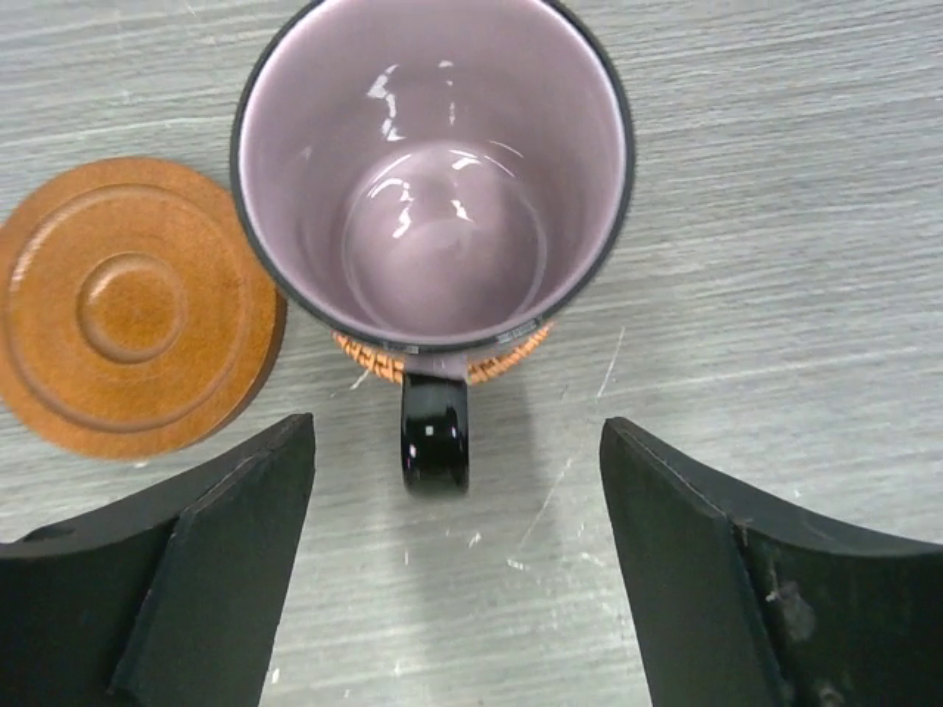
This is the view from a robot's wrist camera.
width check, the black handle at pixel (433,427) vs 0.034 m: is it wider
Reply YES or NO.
NO
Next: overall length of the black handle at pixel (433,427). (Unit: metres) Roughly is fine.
0.03 m
